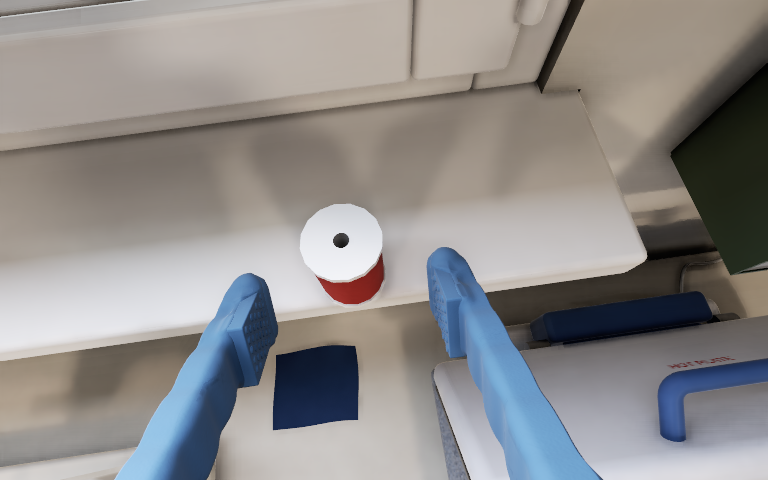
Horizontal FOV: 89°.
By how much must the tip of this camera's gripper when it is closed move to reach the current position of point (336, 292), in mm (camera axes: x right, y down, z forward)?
(-10, 3, 32)

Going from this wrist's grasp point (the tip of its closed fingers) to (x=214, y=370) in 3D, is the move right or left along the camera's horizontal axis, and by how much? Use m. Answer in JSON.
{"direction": "left", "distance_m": 0.037}

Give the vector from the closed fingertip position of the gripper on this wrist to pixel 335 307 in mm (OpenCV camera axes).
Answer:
(-15, 17, 65)

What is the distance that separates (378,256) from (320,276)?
29 millimetres

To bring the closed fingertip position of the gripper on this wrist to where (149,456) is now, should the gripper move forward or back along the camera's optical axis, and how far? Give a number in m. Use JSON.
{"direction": "back", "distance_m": 0.085}

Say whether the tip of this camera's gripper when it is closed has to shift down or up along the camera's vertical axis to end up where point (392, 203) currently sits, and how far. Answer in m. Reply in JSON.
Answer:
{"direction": "up", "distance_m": 0.049}

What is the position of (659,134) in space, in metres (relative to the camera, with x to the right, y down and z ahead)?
(0.254, -0.097, 0.361)

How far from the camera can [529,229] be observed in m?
0.247

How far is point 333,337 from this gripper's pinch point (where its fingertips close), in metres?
0.540

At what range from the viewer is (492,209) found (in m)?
0.253

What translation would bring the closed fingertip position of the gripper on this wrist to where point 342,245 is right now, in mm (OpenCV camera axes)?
(-7, -22, 28)

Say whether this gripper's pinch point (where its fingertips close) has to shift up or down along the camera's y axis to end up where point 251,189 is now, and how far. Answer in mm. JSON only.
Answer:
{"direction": "up", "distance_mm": 59}

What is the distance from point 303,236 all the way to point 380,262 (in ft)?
0.136

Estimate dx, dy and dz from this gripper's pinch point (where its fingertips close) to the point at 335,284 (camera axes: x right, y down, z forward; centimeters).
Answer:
(-0.9, -0.3, 1.5)

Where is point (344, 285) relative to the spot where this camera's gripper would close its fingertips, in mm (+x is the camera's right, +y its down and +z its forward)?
(-5, -2, 17)

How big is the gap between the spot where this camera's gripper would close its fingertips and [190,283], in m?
0.123

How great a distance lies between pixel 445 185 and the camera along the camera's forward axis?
261 mm

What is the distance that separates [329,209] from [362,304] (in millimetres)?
64

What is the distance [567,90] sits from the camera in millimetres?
289

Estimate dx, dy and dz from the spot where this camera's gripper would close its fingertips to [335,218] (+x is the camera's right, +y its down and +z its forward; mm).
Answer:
(-9, -35, 17)
